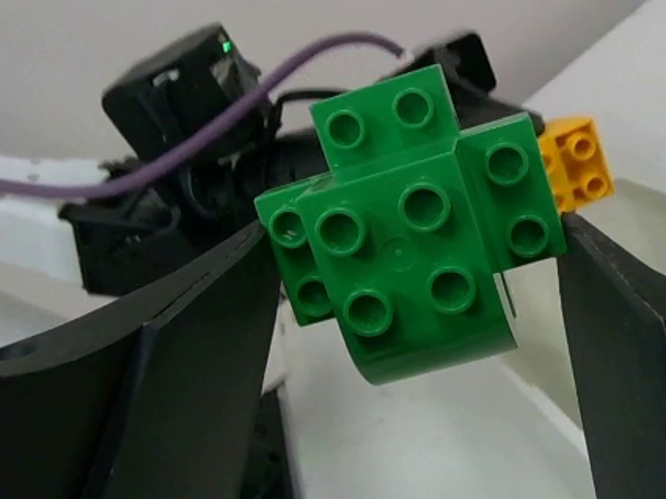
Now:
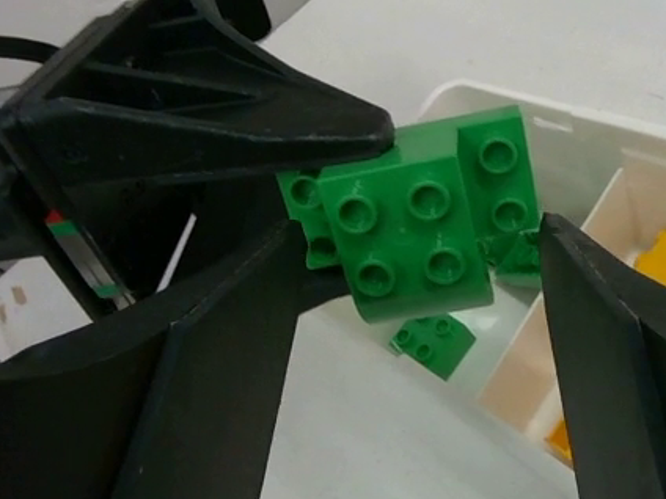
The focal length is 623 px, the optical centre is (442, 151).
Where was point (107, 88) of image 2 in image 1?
moved
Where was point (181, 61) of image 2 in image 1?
hidden
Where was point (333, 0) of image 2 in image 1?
[550, 97]
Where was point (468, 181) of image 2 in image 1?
moved
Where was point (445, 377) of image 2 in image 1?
hidden
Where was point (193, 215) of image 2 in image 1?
hidden
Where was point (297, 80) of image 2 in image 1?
moved
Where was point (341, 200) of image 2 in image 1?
moved
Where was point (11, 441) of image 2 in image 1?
on the gripper
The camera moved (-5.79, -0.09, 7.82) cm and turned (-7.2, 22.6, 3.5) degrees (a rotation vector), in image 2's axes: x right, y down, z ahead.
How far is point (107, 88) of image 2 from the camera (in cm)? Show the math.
In image 1: it moved, so can't triangulate
Depth ≈ 15.7 cm
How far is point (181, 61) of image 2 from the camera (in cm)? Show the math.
In image 1: hidden, so can't triangulate
Depth ≈ 18.0 cm
